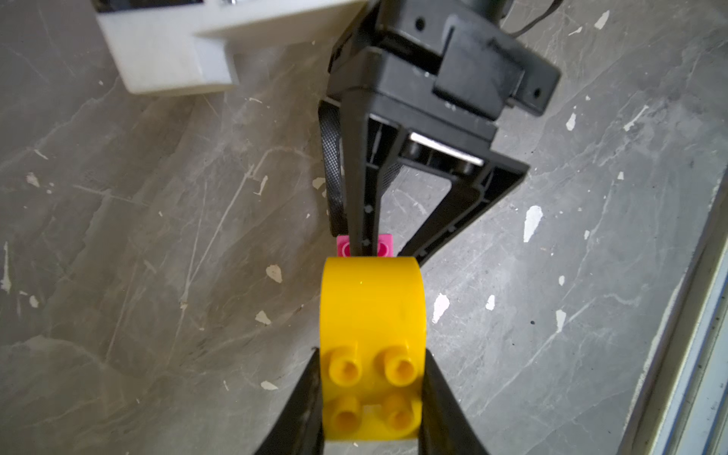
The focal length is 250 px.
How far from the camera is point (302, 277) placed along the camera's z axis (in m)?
0.18

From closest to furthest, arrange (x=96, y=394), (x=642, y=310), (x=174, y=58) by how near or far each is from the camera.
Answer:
(x=174, y=58), (x=96, y=394), (x=642, y=310)

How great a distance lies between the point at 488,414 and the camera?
0.18m

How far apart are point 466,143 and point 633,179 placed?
197 millimetres

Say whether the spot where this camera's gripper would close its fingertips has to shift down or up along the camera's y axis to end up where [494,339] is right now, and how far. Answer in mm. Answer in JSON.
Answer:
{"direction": "down", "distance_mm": 31}

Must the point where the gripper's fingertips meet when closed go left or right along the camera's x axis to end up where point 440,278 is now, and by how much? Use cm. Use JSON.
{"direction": "right", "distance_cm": 5.3}

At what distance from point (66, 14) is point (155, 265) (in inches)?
6.74

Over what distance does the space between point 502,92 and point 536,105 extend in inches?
0.73

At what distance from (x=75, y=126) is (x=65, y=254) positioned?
8.1 cm

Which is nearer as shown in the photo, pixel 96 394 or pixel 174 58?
pixel 174 58

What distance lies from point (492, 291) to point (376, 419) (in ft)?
0.47

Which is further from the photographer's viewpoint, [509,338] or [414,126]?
[509,338]

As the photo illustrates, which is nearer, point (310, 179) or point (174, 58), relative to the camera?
point (174, 58)

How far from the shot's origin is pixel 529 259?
0.618 ft

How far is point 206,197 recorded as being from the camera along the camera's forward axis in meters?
0.18

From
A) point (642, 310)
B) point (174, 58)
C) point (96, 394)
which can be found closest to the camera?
point (174, 58)

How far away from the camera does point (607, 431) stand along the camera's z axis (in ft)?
0.62

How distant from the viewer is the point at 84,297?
0.17 m

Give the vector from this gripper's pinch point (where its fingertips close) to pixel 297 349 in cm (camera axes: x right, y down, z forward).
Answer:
(-4.8, 3.4, 8.1)

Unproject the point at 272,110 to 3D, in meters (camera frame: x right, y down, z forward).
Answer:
(-0.066, -0.072, 0.179)

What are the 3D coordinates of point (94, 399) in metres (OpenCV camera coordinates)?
(-0.180, 0.111, 0.168)

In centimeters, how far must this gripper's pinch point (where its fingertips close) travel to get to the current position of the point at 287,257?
10.2

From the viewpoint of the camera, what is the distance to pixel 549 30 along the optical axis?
0.634 feet

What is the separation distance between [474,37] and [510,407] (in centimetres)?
22.1

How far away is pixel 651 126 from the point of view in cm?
19.7

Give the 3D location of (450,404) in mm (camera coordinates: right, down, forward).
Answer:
(21, 43, 63)

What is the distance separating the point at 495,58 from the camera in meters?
0.09
